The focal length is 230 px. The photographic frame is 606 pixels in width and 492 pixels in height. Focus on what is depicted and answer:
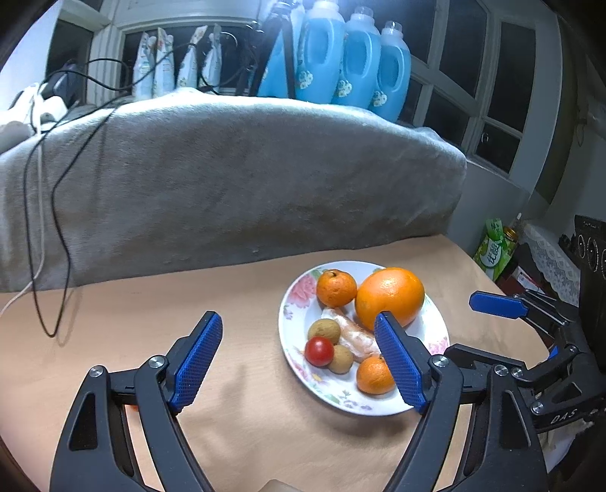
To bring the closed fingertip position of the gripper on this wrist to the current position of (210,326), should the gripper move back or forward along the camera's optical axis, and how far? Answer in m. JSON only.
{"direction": "back", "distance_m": 0.025}

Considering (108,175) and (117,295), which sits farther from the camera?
(117,295)

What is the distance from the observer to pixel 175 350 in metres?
0.08

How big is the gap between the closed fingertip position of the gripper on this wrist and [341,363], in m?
0.09

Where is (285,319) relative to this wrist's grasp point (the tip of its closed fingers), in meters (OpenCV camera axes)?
(-0.011, 0.026, 0.071)

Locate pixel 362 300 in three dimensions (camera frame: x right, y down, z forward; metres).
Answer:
(0.061, 0.048, 0.215)

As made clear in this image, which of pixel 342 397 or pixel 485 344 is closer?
pixel 342 397

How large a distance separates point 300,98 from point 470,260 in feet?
1.58

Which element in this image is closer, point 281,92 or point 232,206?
point 232,206

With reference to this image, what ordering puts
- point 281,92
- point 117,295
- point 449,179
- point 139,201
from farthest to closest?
point 281,92
point 449,179
point 117,295
point 139,201

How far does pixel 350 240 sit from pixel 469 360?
25.5 cm

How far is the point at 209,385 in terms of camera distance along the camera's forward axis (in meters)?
0.16

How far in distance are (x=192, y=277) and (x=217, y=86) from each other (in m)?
0.55

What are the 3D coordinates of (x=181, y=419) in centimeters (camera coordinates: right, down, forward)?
(-9.3, 13.5, 13.3)

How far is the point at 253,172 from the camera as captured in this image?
21.3 cm

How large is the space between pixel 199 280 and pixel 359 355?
0.19 meters

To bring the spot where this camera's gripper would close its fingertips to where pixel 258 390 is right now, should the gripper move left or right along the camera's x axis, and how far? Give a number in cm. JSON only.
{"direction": "left", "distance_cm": 3.4}

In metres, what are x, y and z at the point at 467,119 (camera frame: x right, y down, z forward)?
(1.327, -1.041, 1.249)

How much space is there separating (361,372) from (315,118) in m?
0.23

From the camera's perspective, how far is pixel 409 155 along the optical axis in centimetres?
27.0

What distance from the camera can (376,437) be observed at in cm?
14.2

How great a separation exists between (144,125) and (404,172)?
310 millimetres

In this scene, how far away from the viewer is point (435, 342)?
0.655ft

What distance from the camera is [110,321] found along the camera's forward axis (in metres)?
0.18

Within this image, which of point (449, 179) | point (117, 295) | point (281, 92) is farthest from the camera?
point (281, 92)

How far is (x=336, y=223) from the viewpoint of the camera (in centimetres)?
30.1

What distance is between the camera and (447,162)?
30.3 cm
